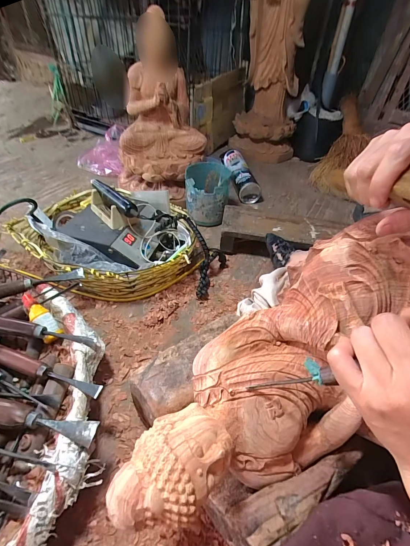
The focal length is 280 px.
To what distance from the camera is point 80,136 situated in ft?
3.35

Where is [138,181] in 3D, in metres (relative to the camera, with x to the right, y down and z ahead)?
(-0.167, -0.228, 0.697)

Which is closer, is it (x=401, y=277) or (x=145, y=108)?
(x=401, y=277)

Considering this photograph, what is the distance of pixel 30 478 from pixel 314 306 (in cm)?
32.5

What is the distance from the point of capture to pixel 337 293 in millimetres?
261

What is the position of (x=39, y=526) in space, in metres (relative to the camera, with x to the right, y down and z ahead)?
(-0.139, 0.214, 0.235)

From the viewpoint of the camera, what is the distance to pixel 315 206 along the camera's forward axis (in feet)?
2.71

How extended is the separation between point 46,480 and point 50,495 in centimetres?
1.2

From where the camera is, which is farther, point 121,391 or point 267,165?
point 267,165

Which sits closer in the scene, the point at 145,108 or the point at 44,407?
the point at 44,407

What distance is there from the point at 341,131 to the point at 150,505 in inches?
46.06

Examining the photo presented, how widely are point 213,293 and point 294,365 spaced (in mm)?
279

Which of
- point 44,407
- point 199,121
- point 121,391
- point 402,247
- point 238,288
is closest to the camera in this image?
point 402,247

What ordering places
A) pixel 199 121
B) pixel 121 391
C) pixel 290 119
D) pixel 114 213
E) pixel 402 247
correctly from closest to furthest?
1. pixel 402 247
2. pixel 121 391
3. pixel 114 213
4. pixel 199 121
5. pixel 290 119

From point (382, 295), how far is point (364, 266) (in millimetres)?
33

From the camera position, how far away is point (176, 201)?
718mm

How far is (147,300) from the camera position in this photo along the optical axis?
1.667 ft

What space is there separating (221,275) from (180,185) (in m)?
0.28

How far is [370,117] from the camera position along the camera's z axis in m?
1.08

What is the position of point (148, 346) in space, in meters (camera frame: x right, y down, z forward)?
(-0.088, 0.117, 0.440)

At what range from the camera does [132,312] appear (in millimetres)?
486

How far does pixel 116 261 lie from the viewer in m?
0.49

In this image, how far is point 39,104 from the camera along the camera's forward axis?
1.16m
